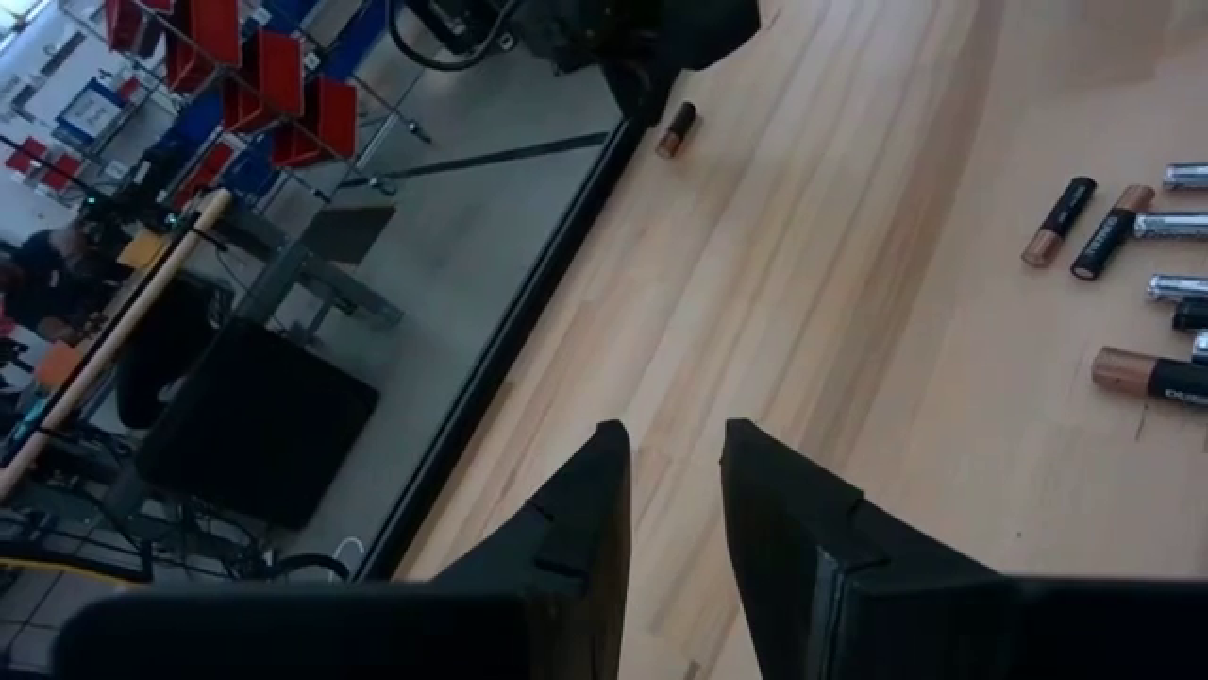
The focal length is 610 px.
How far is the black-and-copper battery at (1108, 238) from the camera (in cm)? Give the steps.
Actual size ≈ 4.7 cm
Edges: (1080, 279), (1147, 185)
Size in pixels = √((1147 - 1080)² + (279 - 185)²) = 115 px
Distance from the camera = focal length × actual size / size in pixels = 610 × 4.7 / 115 = 24.9 cm
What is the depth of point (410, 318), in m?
2.641
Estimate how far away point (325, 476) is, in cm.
227.8
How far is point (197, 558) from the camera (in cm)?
232.4
